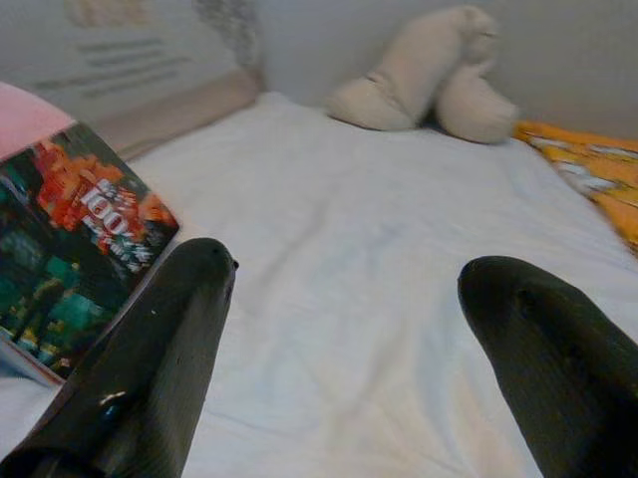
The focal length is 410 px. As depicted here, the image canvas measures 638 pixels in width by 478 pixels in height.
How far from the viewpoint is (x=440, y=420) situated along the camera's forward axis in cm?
28.6

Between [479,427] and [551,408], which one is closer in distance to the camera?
[551,408]

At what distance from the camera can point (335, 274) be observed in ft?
1.403

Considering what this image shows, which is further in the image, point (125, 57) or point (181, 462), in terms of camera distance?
point (125, 57)

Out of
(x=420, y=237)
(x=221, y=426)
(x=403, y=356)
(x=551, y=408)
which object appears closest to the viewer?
(x=551, y=408)

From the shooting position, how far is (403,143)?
878 mm

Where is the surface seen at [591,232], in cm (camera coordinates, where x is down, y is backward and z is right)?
(-0.5, -59.9, 40.6)

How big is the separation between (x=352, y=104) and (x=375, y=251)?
598 mm

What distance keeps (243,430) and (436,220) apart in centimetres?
40.6

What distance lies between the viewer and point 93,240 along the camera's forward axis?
0.339 m

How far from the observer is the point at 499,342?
8.7 centimetres

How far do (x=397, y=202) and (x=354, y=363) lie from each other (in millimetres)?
340

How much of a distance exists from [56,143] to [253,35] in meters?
0.885

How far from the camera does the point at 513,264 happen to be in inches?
3.40

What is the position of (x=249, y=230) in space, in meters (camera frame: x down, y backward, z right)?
(-0.007, -0.485, -0.082)

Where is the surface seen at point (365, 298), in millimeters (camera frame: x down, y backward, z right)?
(61, -398, 46)

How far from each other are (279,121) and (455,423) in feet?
2.525

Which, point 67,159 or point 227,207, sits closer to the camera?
point 67,159

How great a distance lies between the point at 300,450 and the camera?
10.06 inches

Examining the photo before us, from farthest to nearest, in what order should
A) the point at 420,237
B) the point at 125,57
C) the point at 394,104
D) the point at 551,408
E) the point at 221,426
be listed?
the point at 394,104
the point at 125,57
the point at 420,237
the point at 221,426
the point at 551,408

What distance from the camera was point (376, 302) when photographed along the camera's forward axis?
0.396 m

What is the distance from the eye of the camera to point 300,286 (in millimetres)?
403

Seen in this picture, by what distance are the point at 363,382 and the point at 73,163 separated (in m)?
0.306
